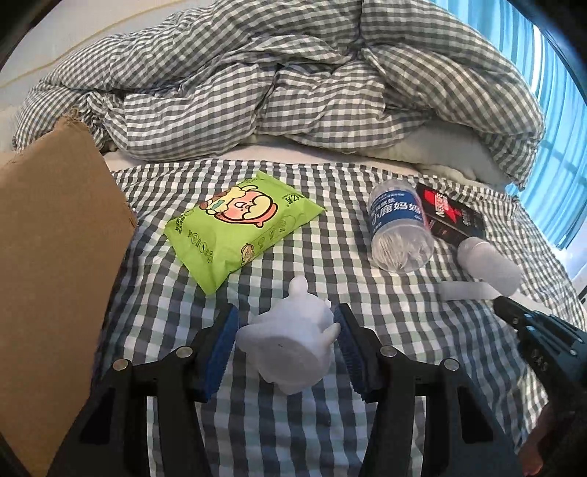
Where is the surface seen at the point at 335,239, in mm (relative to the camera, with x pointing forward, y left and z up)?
(233, -52, 12)

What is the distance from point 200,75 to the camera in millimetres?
276

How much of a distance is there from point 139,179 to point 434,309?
423 millimetres

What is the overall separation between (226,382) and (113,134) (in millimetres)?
464

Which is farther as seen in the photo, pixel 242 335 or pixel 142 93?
pixel 142 93

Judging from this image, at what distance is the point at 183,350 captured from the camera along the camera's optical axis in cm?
7.2

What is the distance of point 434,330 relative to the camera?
16.0cm

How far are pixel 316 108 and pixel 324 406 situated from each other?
0.367 metres

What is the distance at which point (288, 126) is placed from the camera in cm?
32.8

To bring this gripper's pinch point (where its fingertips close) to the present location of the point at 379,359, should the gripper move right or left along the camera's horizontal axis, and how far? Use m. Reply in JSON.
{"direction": "right", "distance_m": 0.034}

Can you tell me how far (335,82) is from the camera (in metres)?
0.283

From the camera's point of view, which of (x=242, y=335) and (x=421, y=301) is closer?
(x=242, y=335)

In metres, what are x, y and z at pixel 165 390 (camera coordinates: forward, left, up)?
(0.052, 0.036, -0.042)

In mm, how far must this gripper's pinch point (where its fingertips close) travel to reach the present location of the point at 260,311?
46

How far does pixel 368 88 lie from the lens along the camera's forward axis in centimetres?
26.7

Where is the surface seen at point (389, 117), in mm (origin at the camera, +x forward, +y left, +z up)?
(291, -166, 216)

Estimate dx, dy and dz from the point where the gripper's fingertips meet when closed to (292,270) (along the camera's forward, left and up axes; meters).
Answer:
(0.072, -0.006, 0.018)

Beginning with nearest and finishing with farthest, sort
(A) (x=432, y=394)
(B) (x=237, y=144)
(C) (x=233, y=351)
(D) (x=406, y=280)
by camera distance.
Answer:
(A) (x=432, y=394), (C) (x=233, y=351), (D) (x=406, y=280), (B) (x=237, y=144)

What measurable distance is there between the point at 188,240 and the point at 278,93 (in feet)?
0.901

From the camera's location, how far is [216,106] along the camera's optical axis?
27.8cm

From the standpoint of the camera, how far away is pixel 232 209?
0.203 meters

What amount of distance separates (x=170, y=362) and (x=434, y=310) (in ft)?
0.698

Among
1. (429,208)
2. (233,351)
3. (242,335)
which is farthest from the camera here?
(429,208)

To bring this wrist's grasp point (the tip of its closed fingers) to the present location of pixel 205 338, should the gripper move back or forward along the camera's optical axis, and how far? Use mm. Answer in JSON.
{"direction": "back", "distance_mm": 48}

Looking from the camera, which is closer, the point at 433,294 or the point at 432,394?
the point at 432,394

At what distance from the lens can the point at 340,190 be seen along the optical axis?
0.288 m

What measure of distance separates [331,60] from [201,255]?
361mm
